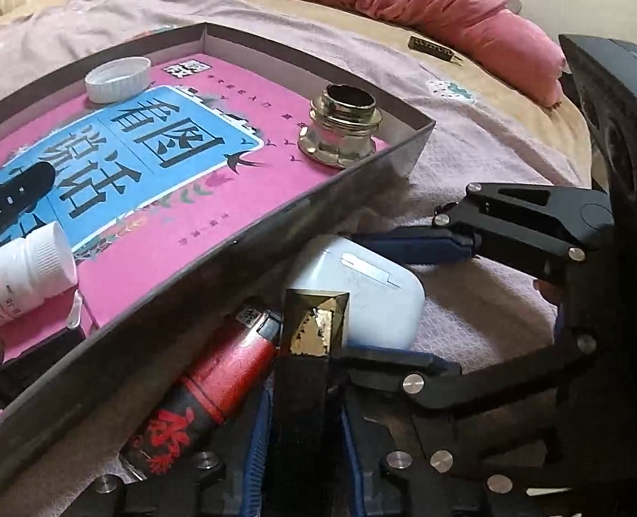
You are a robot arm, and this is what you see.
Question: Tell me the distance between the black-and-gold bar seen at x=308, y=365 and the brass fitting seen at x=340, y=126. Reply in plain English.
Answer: It's about 11.4 cm.

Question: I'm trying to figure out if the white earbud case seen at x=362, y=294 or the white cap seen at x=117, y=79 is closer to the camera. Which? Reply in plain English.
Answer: Should be the white earbud case.

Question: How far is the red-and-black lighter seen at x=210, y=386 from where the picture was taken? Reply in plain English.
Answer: Looks like 10.2 cm.

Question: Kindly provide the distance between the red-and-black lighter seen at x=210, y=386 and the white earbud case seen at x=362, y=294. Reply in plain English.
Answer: Somewhere around 6.5 cm.

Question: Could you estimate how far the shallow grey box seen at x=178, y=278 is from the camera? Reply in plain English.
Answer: It's 8.2 cm away.

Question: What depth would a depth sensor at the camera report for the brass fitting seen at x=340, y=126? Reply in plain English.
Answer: Depth: 15.5 cm.

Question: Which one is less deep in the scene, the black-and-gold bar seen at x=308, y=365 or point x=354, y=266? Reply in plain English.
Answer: The black-and-gold bar seen at x=308, y=365.

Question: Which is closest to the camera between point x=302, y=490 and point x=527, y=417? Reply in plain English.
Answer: Should be point x=302, y=490.

